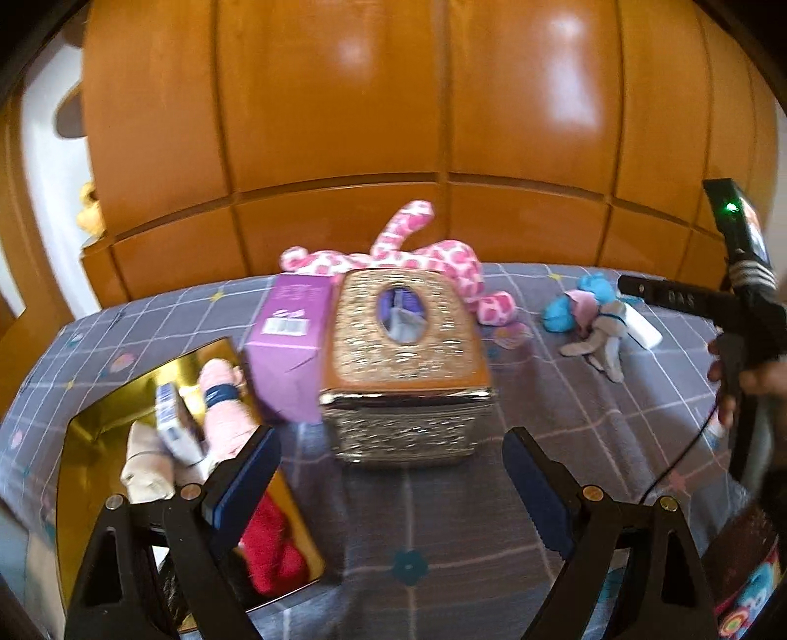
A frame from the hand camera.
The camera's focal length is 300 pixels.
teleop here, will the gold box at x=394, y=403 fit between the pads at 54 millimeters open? Nope
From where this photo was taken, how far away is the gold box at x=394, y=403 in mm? About 179 millimeters.
